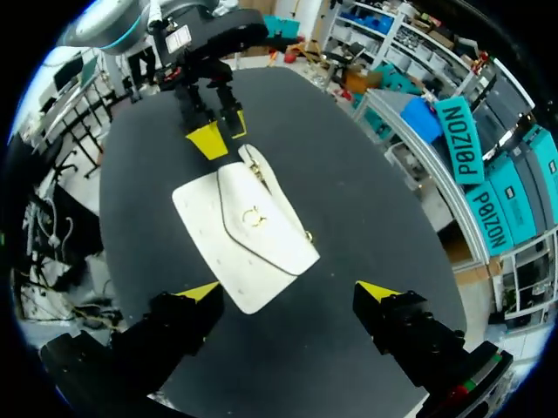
> Of the spot at pixel (405, 295) and the bag near (248, 210), which is a longer way from the camera?
bag near (248, 210)
> Of the spot at pixel (373, 130) and the spot at pixel (239, 282), which is a longer way from the camera?
spot at pixel (373, 130)
> Of the spot at pixel (208, 258) and the spot at pixel (440, 167), which is a longer way from the camera?
spot at pixel (440, 167)
> What is the distance between the bag near (248, 210) and the spot at pixel (205, 209), measured point to point, in cm? Leave out the unit.
6.0
> camera to the spot at pixel (205, 209) distance pls
Report lengths in cm. Leave out the unit.
23.0
> Measure the spot at pixel (208, 258) to the spot at pixel (239, 282), straight line. Report lengths in cm. Leave out the unit.
4.8
> camera to the spot at pixel (238, 347) distance pls
Report lengths in cm. Leave out the unit.
21.6
